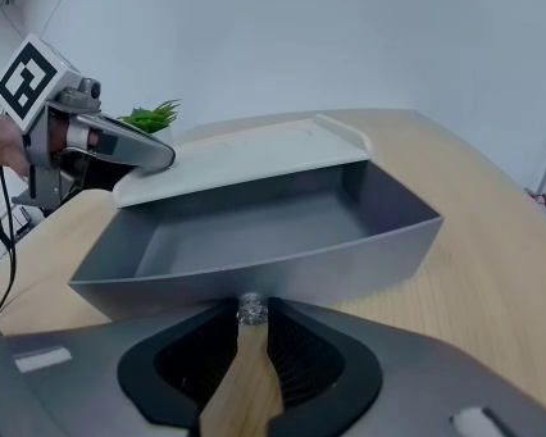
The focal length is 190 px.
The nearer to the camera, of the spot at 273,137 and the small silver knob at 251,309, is the small silver knob at 251,309.
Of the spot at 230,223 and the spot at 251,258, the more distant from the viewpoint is the spot at 230,223.
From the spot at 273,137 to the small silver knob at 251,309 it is 17 cm.
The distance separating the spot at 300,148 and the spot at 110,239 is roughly 18 cm.
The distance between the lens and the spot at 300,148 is 16 cm.
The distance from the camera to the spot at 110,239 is 13 cm.
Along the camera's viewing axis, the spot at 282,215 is 18 cm out.
